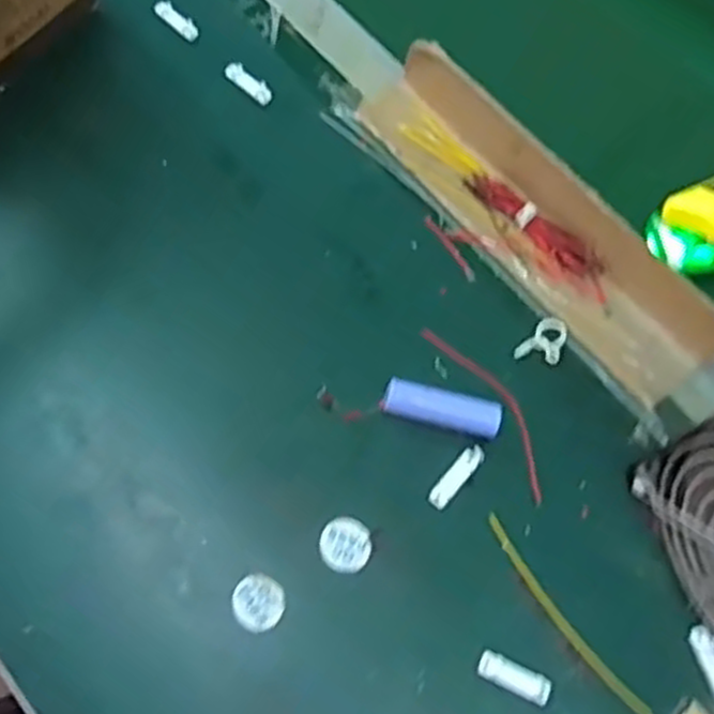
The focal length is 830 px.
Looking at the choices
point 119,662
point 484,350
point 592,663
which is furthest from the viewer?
point 484,350

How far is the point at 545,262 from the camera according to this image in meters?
0.554

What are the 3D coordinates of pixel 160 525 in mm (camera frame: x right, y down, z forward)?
(-109, 92, 446)

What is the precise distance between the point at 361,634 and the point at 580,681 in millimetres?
117

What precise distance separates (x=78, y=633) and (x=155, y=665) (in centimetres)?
4.3

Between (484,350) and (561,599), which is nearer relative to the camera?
(561,599)

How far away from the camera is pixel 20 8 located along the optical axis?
51.1 cm

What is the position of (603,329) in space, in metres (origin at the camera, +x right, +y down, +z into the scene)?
(0.151, -0.018, 0.540)

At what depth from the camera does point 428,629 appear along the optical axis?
45.1cm

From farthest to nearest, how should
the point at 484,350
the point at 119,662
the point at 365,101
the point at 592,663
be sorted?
the point at 365,101, the point at 484,350, the point at 592,663, the point at 119,662

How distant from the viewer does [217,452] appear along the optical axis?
470 mm

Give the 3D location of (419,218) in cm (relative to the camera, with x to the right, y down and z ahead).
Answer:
(3.9, -9.1, 55.3)

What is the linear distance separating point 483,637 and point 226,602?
0.138 m

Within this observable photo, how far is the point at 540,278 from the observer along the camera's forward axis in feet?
1.801

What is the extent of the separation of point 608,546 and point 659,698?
80 mm

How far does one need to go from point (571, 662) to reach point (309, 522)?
155 mm

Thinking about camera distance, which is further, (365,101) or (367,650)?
(365,101)

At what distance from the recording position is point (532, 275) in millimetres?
549

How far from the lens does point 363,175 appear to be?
1.836 feet

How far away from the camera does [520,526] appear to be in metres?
0.484

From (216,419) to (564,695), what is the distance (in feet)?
0.780

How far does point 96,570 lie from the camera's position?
1.412 ft

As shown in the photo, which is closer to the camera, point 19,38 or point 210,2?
point 19,38
